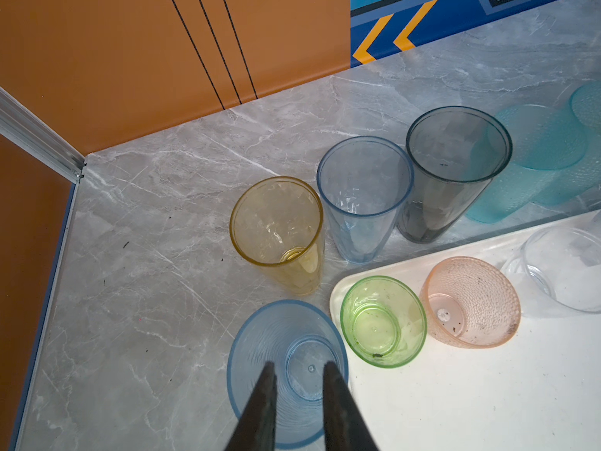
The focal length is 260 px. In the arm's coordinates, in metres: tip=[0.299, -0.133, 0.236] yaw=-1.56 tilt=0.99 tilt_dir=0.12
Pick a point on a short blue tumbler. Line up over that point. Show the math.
Short blue tumbler: at (305, 342)
Going straight down, the gripper lands at: (328, 383)
Offset right in the image ≈ -0.025 m
Offset up in the image ≈ 0.040 m
Image right, in the arm's axes = (cos(yaw), sin(yaw)) = (cos(-1.56), sin(-1.56)) = (0.011, -1.000)
Image up, in the arm's axes = (-sin(yaw), cos(yaw)) = (1.000, 0.011)
Move = offset right × image right + offset up × image up = -0.025 × (0.011, -1.000) + 0.040 × (1.000, 0.011) = (0.040, 0.025) m
Goal = tip + move = (0.299, -0.133) + (0.040, 0.025) = (0.339, -0.108) m
Distance to move = √(0.040² + 0.025²) = 0.047 m
Lined up to begin with (within 0.02 m)? 0.047 ≥ 0.02, so no
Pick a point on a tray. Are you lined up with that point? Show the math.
Tray: at (569, 395)
Going straight down, the gripper lands at: (328, 383)
Offset right in the image ≈ 0.227 m
Offset up in the image ≈ -0.010 m
Image right, in the arm's axes = (cos(yaw), sin(yaw)) = (cos(-1.56), sin(-1.56)) = (0.011, -1.000)
Image up, in the arm's axes = (-sin(yaw), cos(yaw)) = (1.000, 0.011)
Move = offset right × image right + offset up × image up = 0.227 × (0.011, -1.000) + (-0.010) × (1.000, 0.011) = (-0.008, -0.227) m
Goal = tip + move = (0.299, -0.133) + (-0.008, -0.227) = (0.291, -0.360) m
Distance to move = √((-0.008)² + (-0.227)²) = 0.227 m
Lined up (within 0.02 m)? 0.227 ≥ 0.02, so no
